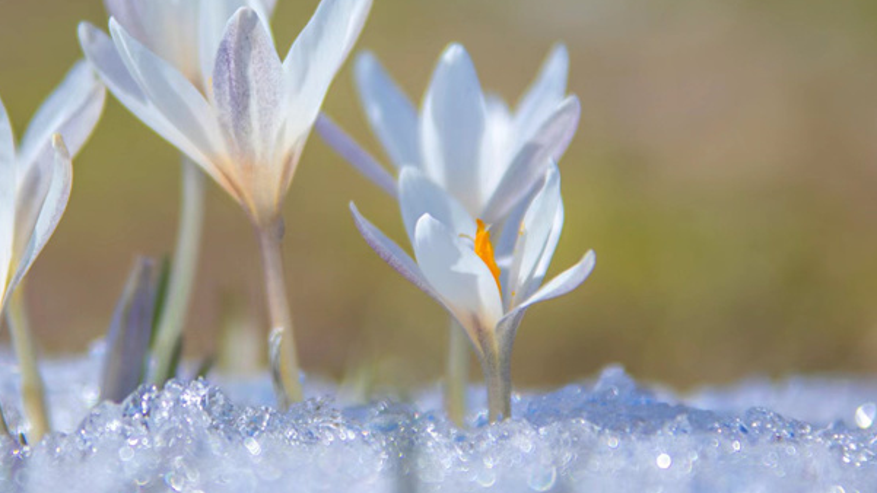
| the flower stem at (180, 273) width estimate | 0.004 m. |
| the flower stem at (180, 273) / the white crocus flower at (188, 35) distance | 0.051 m. |
